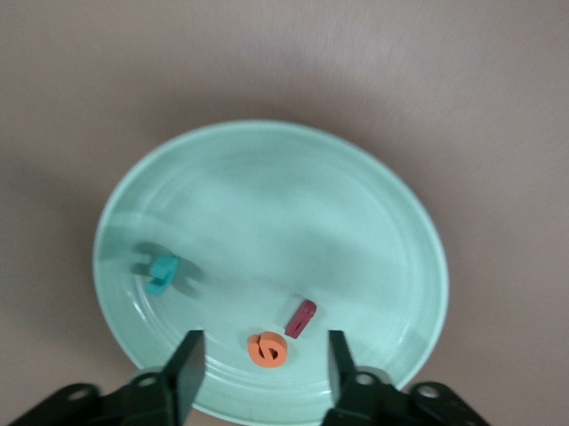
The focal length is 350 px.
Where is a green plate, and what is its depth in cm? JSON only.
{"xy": [277, 215], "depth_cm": 19.5}
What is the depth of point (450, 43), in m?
0.162
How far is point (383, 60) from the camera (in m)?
0.167
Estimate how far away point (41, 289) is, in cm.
23.2
